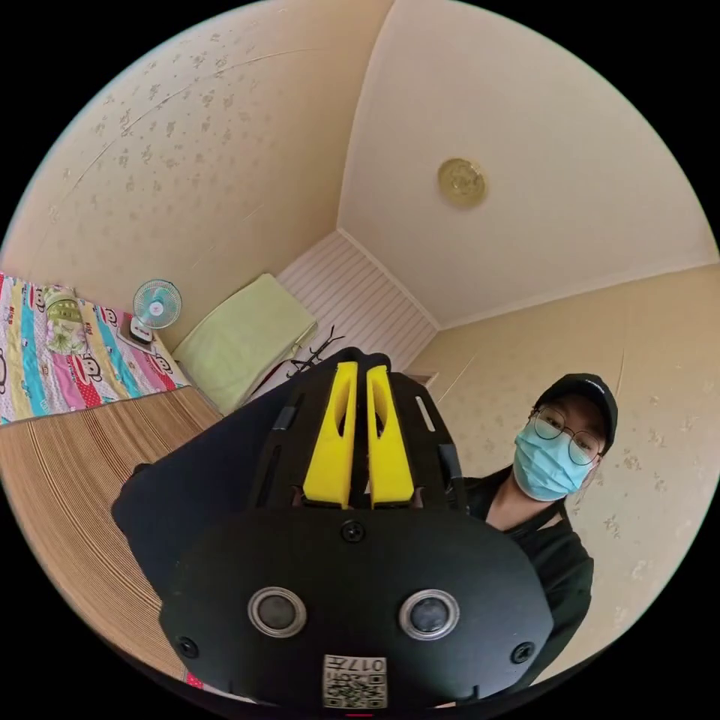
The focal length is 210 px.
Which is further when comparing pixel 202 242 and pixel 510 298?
pixel 510 298

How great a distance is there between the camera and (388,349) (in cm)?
269.7

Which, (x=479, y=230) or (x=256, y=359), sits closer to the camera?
(x=479, y=230)

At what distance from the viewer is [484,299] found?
5.766 feet

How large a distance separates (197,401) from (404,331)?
244.3 cm

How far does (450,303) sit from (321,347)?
1.60m

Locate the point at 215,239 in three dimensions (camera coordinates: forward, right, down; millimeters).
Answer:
(1234, -1147, -1003)

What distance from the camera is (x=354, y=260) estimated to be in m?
2.68

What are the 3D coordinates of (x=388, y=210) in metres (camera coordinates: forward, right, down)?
(1.759, 0.266, -1.572)

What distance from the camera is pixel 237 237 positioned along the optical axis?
1418 mm

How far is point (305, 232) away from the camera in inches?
85.12

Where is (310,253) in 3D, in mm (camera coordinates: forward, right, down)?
(2542, -697, -1537)

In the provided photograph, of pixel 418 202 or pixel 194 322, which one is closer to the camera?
pixel 418 202

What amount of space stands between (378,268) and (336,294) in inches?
28.29

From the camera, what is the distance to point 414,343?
280.5 cm

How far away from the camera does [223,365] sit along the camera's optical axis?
77.47 inches

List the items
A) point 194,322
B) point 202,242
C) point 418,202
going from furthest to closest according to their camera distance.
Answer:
point 194,322 → point 418,202 → point 202,242

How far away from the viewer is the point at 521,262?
1.15m

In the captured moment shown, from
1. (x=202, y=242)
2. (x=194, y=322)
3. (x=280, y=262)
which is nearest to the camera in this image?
(x=202, y=242)

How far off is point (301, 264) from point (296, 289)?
36.1 centimetres

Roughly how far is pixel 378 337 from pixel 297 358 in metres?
1.05

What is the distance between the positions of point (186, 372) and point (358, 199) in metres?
2.66

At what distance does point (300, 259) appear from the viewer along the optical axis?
8.240 ft
